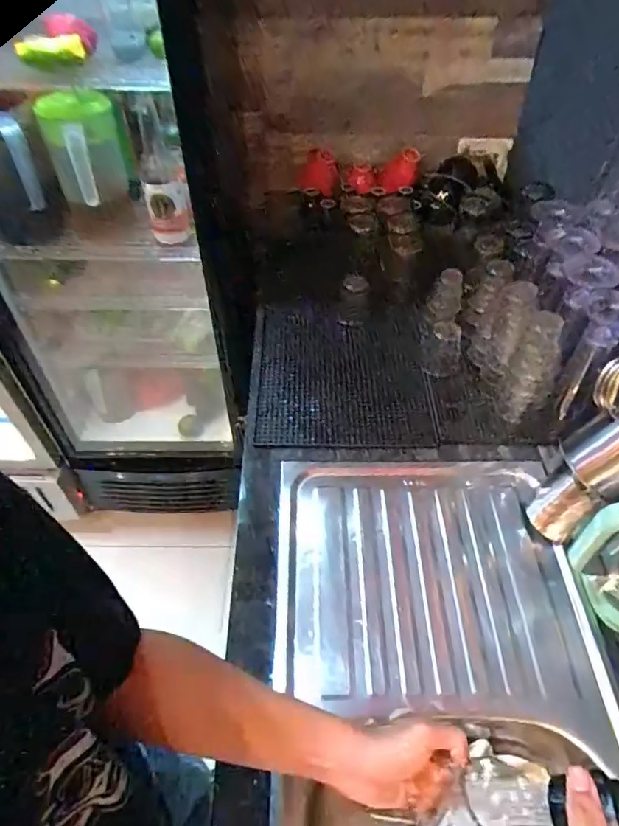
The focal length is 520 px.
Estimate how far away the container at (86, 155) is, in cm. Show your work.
Edge pixels: (61, 90), (100, 206)
True size ≈ 21.5 cm
Size in pixels = sqrt((100 - 61)^2 + (206 - 90)^2) = 122 px
Depth = focal length * true size / size in pixels = 520 * 21.5 / 122 = 91.6 cm
